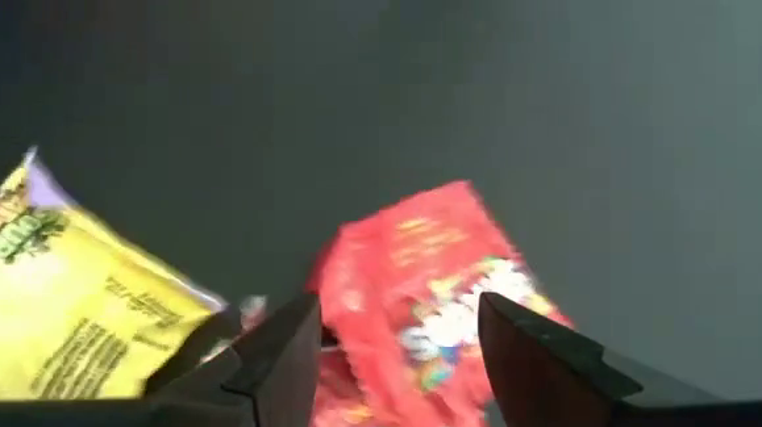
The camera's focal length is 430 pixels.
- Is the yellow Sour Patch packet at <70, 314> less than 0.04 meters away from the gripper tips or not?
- no
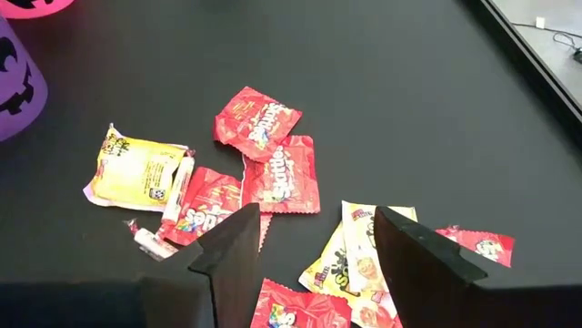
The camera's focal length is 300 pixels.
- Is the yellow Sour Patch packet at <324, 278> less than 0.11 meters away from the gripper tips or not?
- no
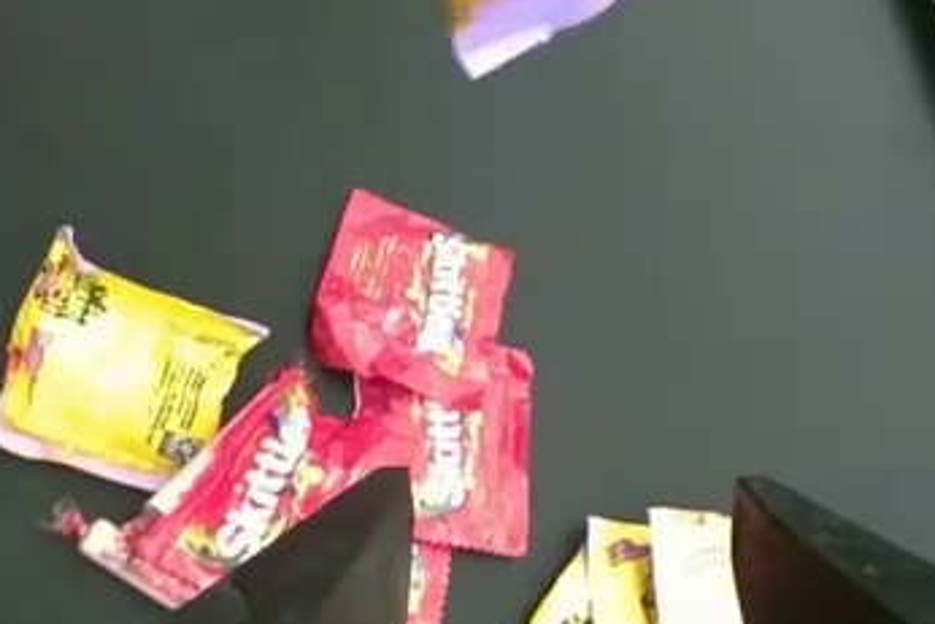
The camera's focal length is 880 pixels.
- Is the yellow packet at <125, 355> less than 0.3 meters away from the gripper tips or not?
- yes
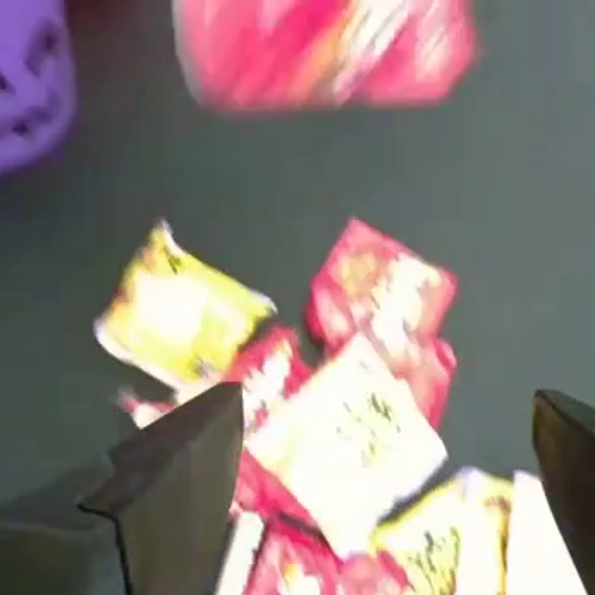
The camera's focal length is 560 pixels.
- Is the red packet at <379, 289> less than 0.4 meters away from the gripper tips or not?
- yes
